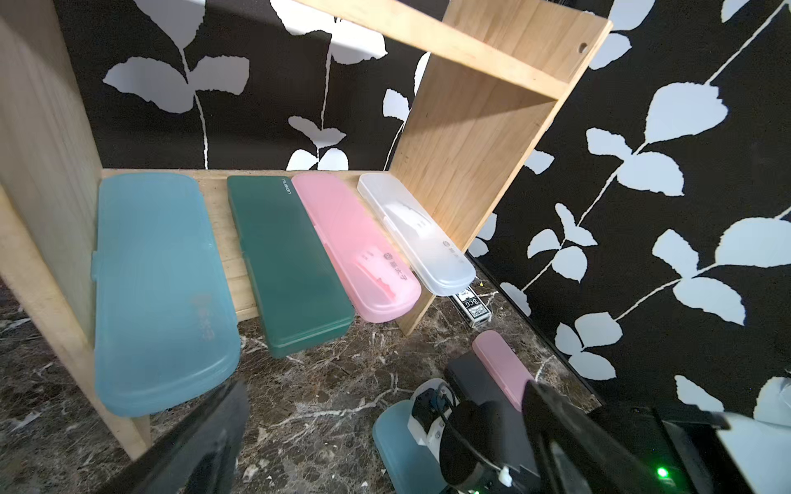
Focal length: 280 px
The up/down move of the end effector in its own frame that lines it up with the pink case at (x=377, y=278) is 7.0 cm down.
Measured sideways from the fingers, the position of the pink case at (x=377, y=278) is 1.1 cm to the left.
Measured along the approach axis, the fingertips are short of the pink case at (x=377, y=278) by 16.9 cm.
